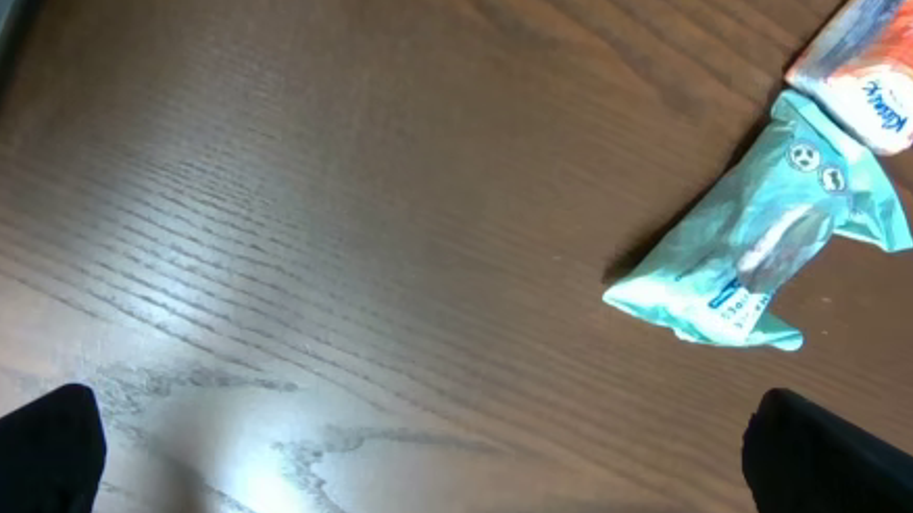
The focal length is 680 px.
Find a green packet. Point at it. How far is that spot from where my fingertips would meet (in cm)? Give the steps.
Where the fingertips would meet: pixel (413, 427), depth ≈ 9.5 cm
Green packet: pixel (805, 188), depth ≈ 28.3 cm
Forward = object depth − fingertip depth = 28.3 − 9.5 = 18.8 cm
Right of the fingertips ≈ 16.3 cm
Down from the fingertips ≈ -3.3 cm
Total distance = √(forward² + right² + down²) = √(18.8² + 16.3² + (-3.3)²) = 25.1 cm
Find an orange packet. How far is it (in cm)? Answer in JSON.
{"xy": [911, 28], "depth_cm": 27.8}
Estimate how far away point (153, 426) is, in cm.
30.5
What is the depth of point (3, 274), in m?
0.283
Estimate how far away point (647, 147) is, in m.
0.309
